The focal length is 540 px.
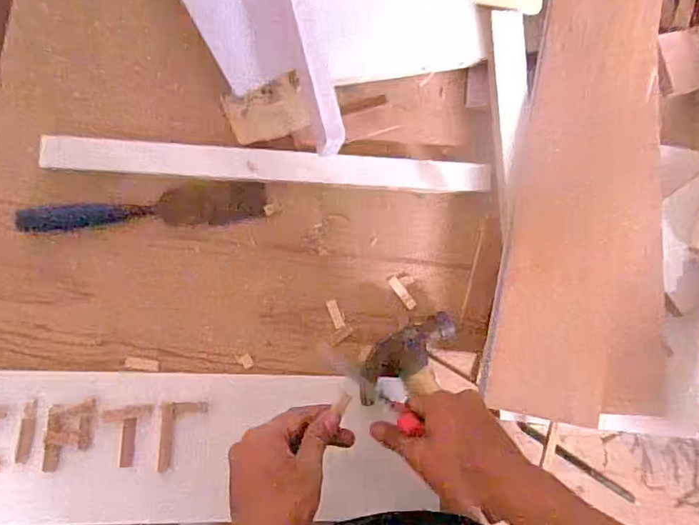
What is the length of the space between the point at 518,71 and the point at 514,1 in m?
0.082

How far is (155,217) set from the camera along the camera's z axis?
0.574 m

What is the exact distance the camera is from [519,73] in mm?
619

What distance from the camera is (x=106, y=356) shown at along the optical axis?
575 mm

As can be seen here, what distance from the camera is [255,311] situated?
23.21 inches

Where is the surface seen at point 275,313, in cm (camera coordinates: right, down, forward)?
(-8.1, 5.6, 59.3)

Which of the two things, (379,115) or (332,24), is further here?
(379,115)

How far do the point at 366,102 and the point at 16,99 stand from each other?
0.382 metres

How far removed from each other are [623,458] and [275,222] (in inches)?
19.09

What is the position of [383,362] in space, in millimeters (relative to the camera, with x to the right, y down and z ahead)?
(37, 108, 585)

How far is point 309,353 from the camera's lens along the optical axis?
589 millimetres

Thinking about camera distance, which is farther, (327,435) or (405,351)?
(405,351)

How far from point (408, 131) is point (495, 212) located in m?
0.137

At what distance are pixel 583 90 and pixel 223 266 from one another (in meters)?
0.445

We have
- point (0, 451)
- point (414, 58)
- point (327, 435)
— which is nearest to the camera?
point (327, 435)

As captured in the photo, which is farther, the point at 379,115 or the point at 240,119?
the point at 379,115

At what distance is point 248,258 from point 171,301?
95 mm

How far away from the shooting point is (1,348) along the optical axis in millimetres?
551

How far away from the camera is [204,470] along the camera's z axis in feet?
1.767

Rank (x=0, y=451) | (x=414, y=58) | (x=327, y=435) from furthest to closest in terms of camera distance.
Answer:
(x=414, y=58), (x=0, y=451), (x=327, y=435)

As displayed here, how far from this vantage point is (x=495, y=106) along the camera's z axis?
0.617 m

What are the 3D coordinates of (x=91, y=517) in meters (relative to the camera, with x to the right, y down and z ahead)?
(-0.248, 0.244, 0.514)

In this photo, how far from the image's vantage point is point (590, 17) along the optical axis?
62.3 centimetres
